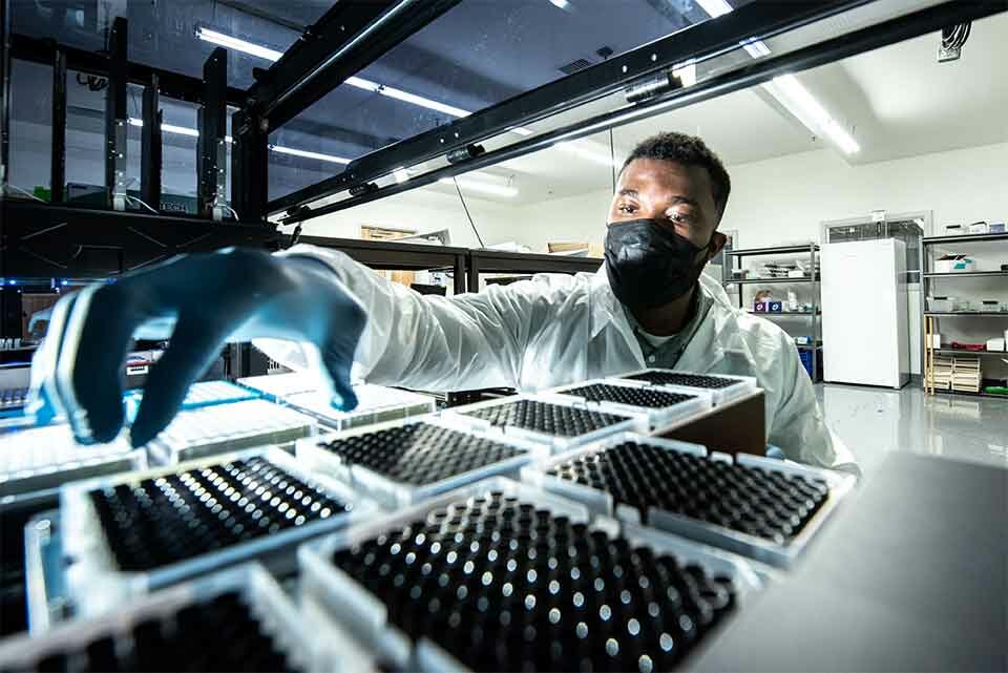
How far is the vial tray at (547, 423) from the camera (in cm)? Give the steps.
Opposite edges: (448, 411), (647, 425)
Actual size ~ 27.9 cm
Size in pixels = sqrt((647 - 448)**2 + (425 - 411)**2) = 199 px
Focal length ~ 500 px
Distance = focal length * actual size / size in pixels = 500 * 27.9 / 199 = 70.1 cm
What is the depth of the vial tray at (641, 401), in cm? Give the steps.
Opposite edges: (554, 390), (701, 412)
Actual size ~ 24.3 cm
Size in pixels = sqrt((701 - 554)**2 + (412 - 390)**2) = 149 px
Distance = focal length * actual size / size in pixels = 500 * 24.3 / 149 = 81.5 cm
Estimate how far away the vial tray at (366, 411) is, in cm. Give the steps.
Opposite edges: (301, 412), (432, 397)
Actual size ~ 22.0 cm
Size in pixels = sqrt((432 - 301)**2 + (412 - 397)**2) = 132 px
Distance = focal length * actual size / size in pixels = 500 * 22.0 / 132 = 83.3 cm
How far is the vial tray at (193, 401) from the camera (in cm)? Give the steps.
Opposite edges: (126, 414), (256, 391)
Actual size ~ 24.9 cm
Size in pixels = sqrt((256 - 126)**2 + (414 - 391)**2) = 132 px
Distance = focal length * actual size / size in pixels = 500 * 24.9 / 132 = 94.3 cm
